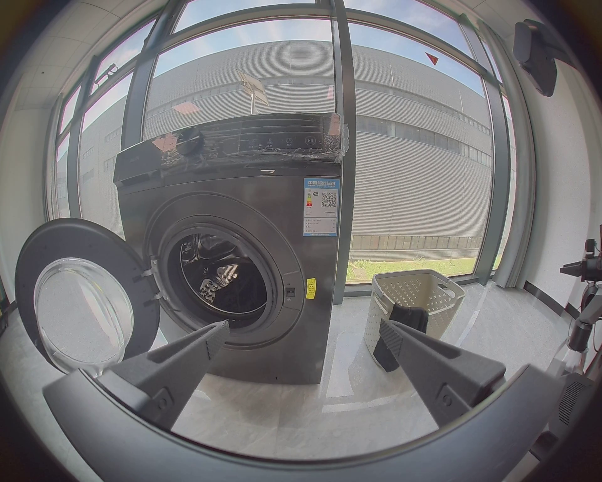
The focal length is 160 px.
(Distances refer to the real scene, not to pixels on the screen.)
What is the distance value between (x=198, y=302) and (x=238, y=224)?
1.116 ft

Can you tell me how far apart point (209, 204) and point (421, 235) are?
48.82 inches

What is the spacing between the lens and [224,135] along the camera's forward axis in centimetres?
26.0

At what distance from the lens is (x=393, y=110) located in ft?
2.421

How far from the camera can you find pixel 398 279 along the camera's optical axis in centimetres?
68.0

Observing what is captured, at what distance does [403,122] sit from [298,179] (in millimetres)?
1013

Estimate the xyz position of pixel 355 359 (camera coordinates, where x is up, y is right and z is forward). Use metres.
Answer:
(-0.542, 0.248, 0.616)

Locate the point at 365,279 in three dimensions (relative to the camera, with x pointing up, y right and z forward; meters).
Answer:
(-0.274, 0.452, 1.080)

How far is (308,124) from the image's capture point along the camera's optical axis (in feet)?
0.843

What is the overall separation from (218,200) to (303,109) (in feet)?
2.817

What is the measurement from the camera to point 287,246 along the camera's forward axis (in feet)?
1.087

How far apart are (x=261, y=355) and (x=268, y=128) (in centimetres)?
59.6

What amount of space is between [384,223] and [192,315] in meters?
1.070

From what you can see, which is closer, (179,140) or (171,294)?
(179,140)

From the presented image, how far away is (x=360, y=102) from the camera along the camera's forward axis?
73.1 cm

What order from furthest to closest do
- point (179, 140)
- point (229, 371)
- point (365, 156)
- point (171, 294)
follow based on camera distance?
point (365, 156)
point (229, 371)
point (171, 294)
point (179, 140)

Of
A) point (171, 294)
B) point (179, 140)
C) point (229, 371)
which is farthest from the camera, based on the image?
point (229, 371)

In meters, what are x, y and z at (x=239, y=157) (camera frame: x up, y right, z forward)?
(0.151, -0.113, 0.268)

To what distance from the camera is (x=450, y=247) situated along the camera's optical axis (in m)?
1.021

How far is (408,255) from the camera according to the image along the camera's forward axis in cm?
103.9

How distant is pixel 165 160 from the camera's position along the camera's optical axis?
26.5 centimetres

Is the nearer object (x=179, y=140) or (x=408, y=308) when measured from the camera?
(x=179, y=140)

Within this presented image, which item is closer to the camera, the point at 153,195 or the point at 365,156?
the point at 153,195
